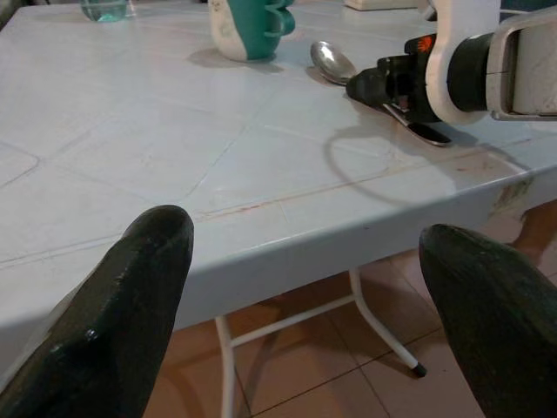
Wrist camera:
> If you measured straight from the point at (77, 231) to the point at (292, 144) with a ruler, what would you get (inches)?
Around 5.6 in, point to point.
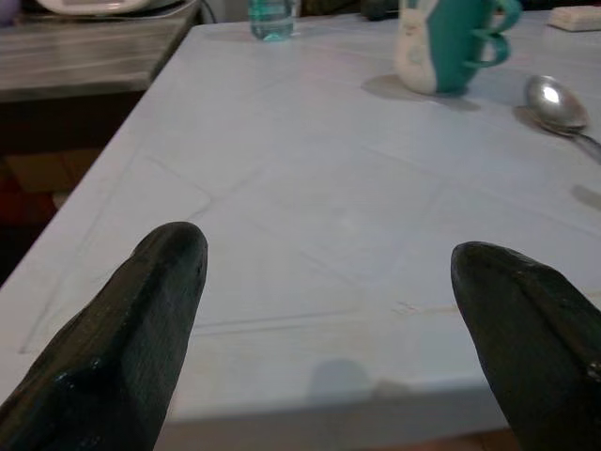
> If you measured straight from the point at (300, 399) to the point at (382, 283) with a ruler, what would you get (inches)?
Around 2.5 in, point to point.
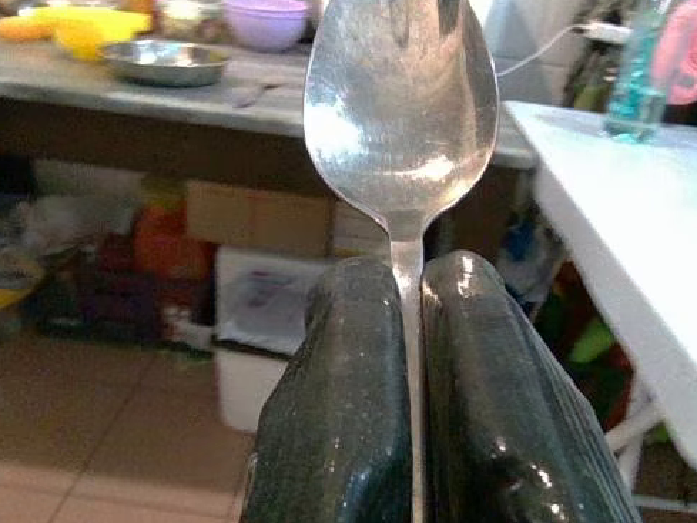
> If you measured straight from the point at (281, 37) to the point at (478, 163) with a ruler, what would you get (inches)?
Around 36.6 in, point to point.
